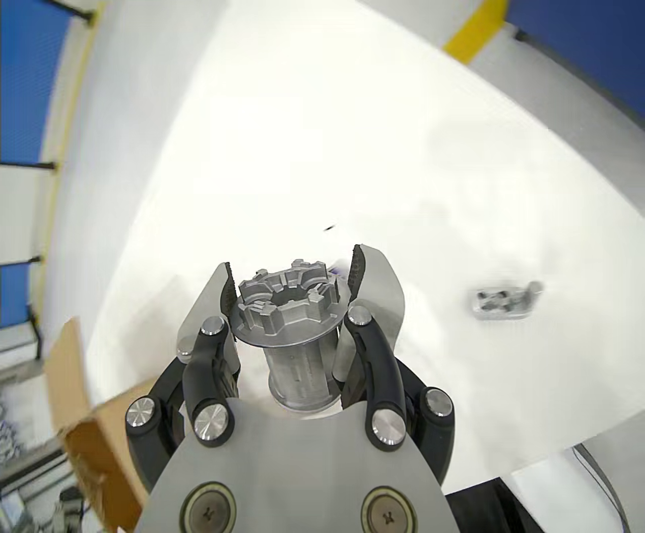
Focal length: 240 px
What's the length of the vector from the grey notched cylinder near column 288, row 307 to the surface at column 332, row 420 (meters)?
Straight line: 0.047 m.

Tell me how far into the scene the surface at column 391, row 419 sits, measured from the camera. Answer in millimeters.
That's 58 mm.

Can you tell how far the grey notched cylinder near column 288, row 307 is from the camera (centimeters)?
Estimated at 10.0 cm.

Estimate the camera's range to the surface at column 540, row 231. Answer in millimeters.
Roughly 179 mm from the viewpoint.

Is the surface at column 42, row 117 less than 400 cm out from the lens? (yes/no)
yes

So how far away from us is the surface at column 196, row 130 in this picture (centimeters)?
34.1 cm or so.

